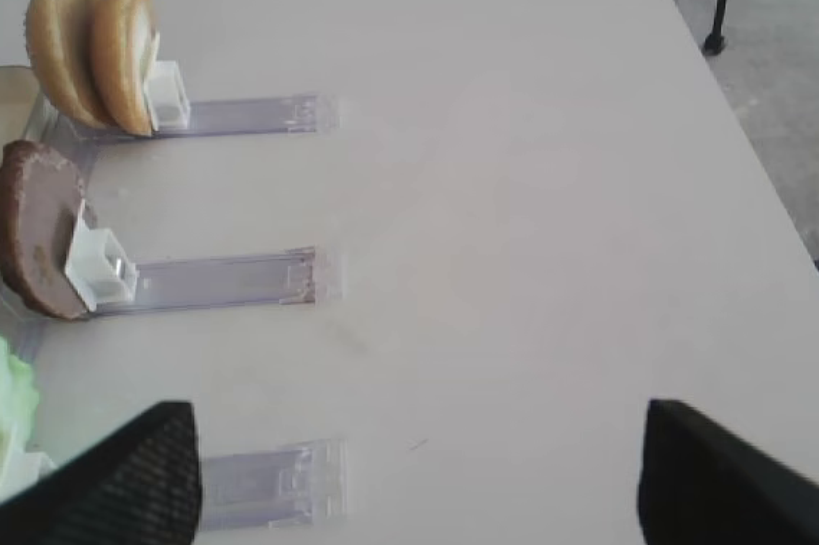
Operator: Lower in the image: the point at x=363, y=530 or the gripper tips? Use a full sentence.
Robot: In the image, the point at x=363, y=530 appears lower than the gripper tips.
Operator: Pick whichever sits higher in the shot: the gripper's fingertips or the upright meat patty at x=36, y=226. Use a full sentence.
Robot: In the shot, the upright meat patty at x=36, y=226 appears higher than the gripper's fingertips.
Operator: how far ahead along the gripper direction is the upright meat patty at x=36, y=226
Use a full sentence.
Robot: Counting only the direction the gripper points, the upright meat patty at x=36, y=226 is ahead of the jaw tips by 7.7 inches.
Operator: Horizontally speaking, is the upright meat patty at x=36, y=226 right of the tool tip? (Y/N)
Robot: N
